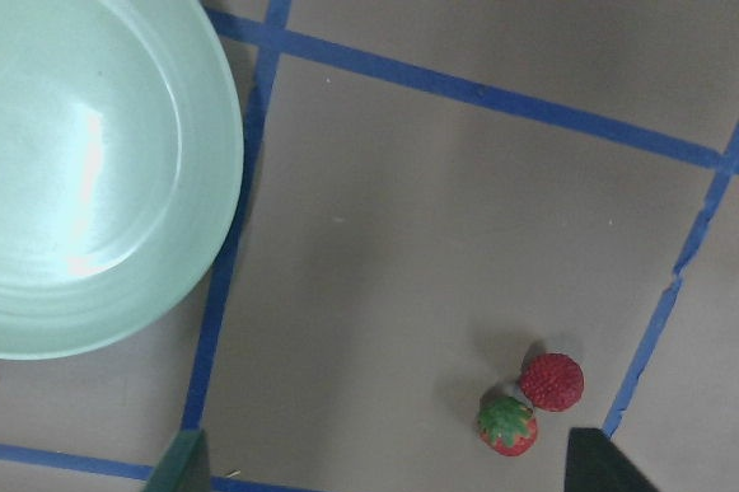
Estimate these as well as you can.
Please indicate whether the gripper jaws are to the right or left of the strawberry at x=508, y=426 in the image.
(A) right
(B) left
(B) left
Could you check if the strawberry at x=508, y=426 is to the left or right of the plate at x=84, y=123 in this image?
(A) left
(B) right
(B) right
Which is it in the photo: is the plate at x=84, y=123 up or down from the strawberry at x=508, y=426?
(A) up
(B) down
(A) up
